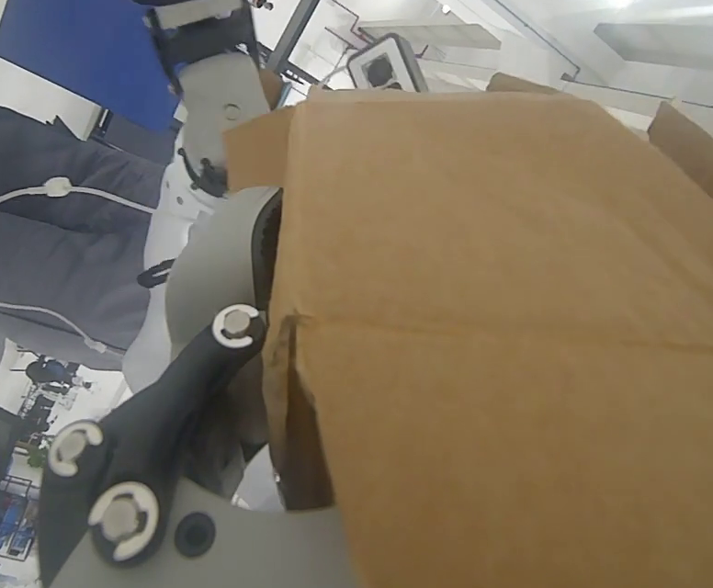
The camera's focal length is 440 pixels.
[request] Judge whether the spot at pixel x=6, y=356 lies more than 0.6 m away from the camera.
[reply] yep
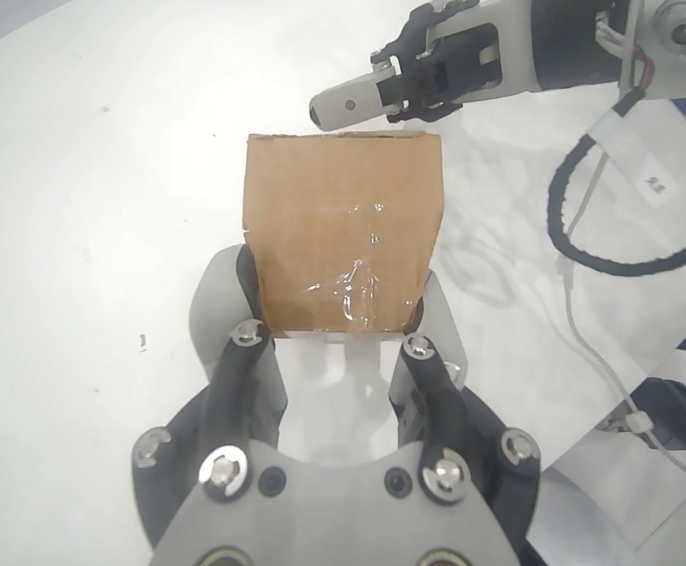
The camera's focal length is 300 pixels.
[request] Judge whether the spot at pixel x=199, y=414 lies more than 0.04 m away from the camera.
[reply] yep
